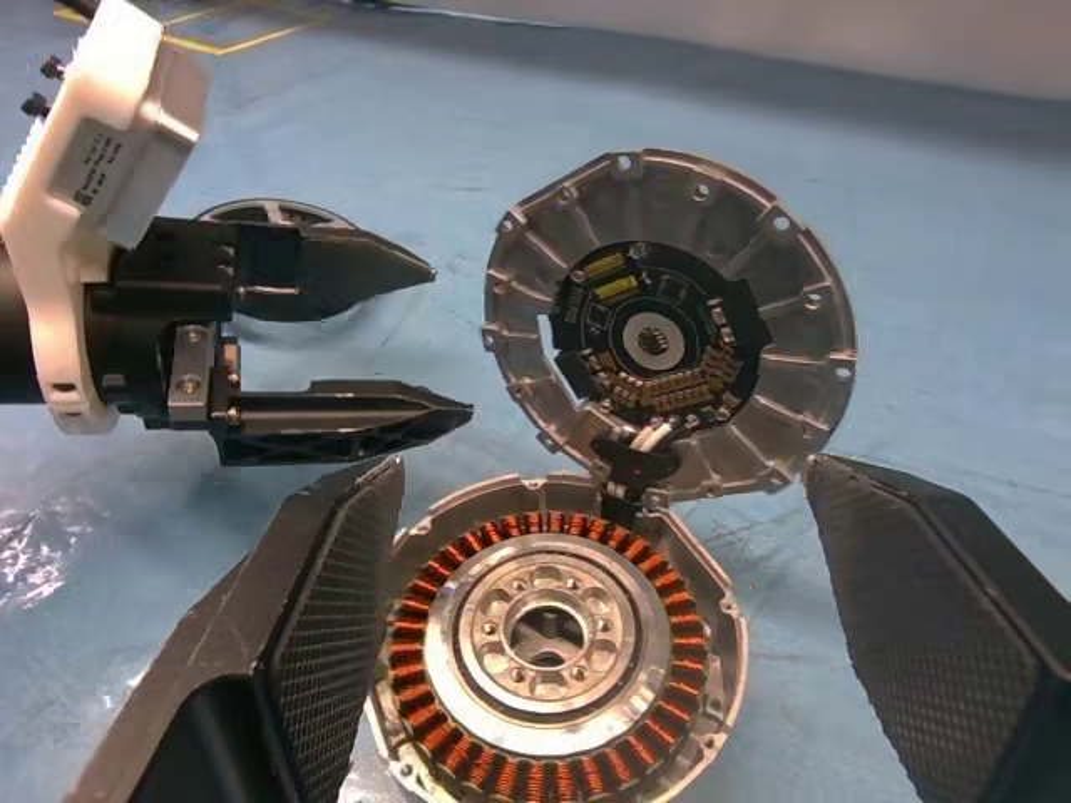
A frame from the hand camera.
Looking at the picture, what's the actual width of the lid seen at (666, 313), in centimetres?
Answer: It's about 9.0 cm across.
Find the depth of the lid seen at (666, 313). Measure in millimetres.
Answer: Approximately 160 mm.
